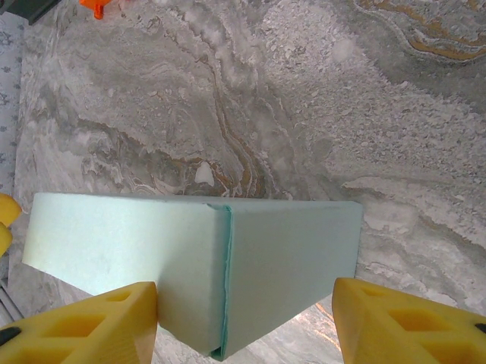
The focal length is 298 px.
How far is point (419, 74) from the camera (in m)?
0.139
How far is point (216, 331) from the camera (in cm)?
8.1
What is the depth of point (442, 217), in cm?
13.1
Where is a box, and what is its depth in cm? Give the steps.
Position in the image: (190, 258)
Edge pixels: (189, 345), (194, 198)
Apparent size = sqrt((194 - 189)^2 + (345 - 198)^2) = 147 px
Actual size: about 4.2 cm
Depth = focal length * actual size / apparent size = 298 * 4.2 / 147 = 8.5 cm
